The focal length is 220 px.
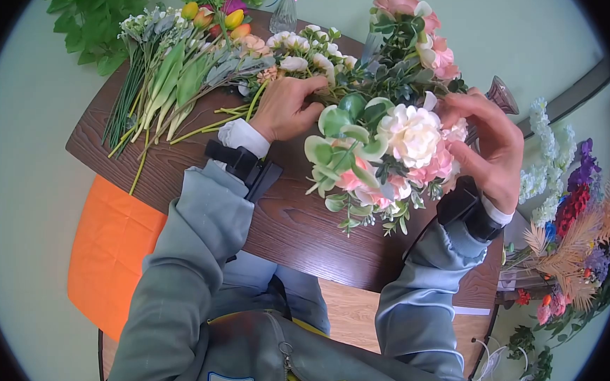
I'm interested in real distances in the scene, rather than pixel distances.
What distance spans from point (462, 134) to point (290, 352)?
11.63 inches

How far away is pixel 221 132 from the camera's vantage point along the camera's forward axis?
265 mm

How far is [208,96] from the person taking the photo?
334 millimetres

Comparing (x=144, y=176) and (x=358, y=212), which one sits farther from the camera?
(x=144, y=176)

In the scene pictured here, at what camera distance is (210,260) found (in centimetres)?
23.6

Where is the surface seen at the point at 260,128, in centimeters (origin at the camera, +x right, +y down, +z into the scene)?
(-5.4, -7.5, 25.2)

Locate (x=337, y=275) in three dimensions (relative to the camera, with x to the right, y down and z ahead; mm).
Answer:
(51, 133, 318)

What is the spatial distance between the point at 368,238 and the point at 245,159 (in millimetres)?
232

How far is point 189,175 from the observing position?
237 mm

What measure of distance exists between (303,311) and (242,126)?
0.401 m

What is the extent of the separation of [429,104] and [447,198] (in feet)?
0.435

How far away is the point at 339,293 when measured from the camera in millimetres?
1030

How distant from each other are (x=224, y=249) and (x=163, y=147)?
0.206m

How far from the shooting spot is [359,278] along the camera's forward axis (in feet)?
1.064

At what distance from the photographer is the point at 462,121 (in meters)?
0.146

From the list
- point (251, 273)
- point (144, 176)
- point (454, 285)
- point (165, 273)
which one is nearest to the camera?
point (165, 273)

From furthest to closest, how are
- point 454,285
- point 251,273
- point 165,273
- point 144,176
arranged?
point 251,273 → point 144,176 → point 454,285 → point 165,273

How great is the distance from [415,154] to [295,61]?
0.928 ft

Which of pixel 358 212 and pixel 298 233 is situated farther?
pixel 298 233

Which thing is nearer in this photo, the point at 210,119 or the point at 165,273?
the point at 165,273

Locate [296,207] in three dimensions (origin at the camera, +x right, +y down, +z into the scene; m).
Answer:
(-0.013, 0.026, 0.330)

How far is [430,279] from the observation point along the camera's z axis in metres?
0.242

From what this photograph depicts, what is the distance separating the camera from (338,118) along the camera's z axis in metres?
0.131
